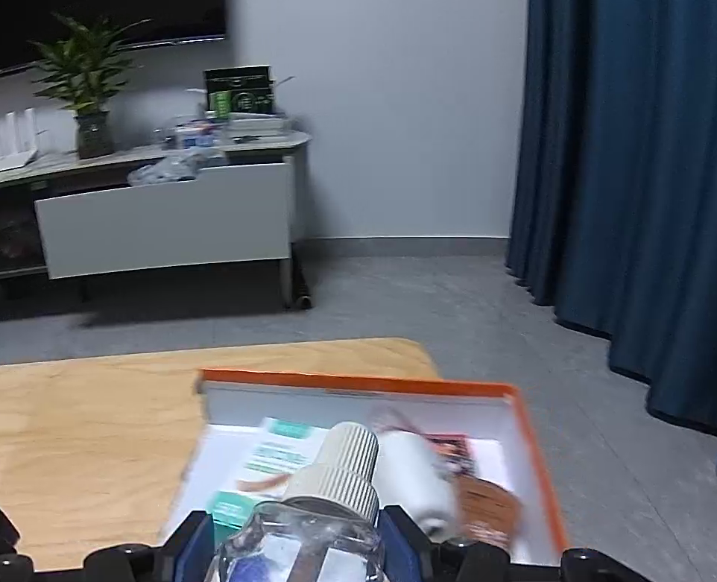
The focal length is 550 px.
Between the point at column 393, row 579 and the orange box at column 537, row 454, the distance is 9.6 inches.
The point at column 424, row 279 and the point at column 711, row 255 sit about 37.3 inches from each other.
Seen from the camera, the orange box at column 537, row 454 lies at a depth of 12.7 inches.
The depth of the point at column 393, row 579 is 4.1 inches.
The point at column 152, row 539 lies at roughly 11.7 inches from the camera.
The camera depth at the point at column 629, row 494 is 34.8 inches.
Of the point at column 424, row 279 and the point at column 711, row 255, the one nearer the lens is the point at column 711, row 255.
